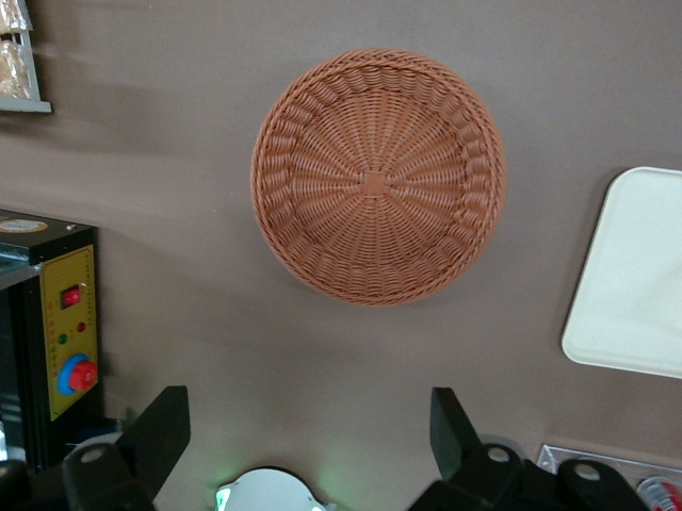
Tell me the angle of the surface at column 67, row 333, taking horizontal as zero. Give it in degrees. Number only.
88
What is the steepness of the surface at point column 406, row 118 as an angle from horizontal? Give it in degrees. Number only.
1
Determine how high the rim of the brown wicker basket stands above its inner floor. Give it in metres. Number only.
0.048
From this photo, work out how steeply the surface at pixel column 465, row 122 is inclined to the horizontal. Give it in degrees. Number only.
64
